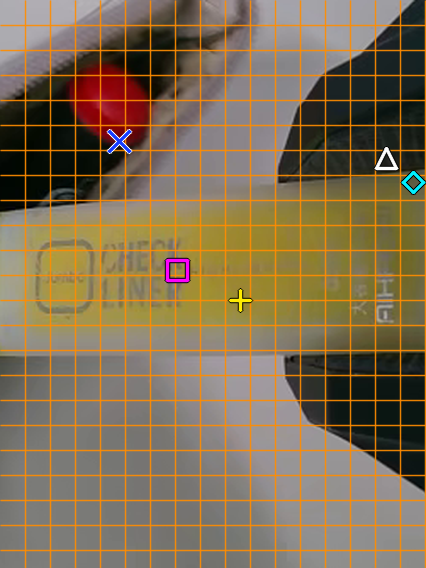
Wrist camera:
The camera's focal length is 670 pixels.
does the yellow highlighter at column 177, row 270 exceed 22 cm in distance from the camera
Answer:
no
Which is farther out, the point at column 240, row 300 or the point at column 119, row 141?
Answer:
the point at column 119, row 141
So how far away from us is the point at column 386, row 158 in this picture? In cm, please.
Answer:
8.2 cm
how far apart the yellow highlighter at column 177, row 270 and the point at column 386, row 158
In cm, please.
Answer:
3.3 cm
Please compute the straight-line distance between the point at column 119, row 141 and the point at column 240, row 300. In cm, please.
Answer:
6.7 cm
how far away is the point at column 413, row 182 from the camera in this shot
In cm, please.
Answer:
8.5 cm
